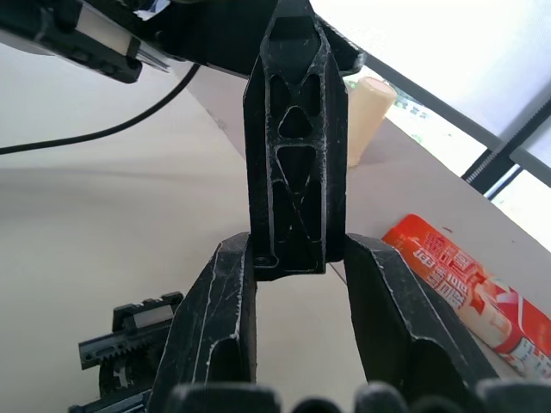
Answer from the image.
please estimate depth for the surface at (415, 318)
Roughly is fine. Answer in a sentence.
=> In this image, the depth of the surface at (415, 318) is roughly 0.06 meters.
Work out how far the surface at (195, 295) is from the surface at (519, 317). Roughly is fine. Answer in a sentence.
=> The straight-line distance between the surface at (195, 295) and the surface at (519, 317) is 0.37 meters.
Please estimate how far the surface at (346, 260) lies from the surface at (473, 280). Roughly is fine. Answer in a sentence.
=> The direct distance between the surface at (346, 260) and the surface at (473, 280) works out to 0.31 meters.
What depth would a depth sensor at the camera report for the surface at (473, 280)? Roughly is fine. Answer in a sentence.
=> The distance between the lens and the surface at (473, 280) is 0.34 meters.
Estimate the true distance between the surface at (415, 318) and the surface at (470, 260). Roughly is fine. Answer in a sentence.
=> In the real scene, the surface at (415, 318) and the surface at (470, 260) are separated by 0.36 meters, point to point.
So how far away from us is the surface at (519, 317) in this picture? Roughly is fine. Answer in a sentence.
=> The surface at (519, 317) has a depth from the camera of 0.32 meters.
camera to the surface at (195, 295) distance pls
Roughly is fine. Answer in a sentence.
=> Measured from the camera, the surface at (195, 295) is 0.07 meters away.
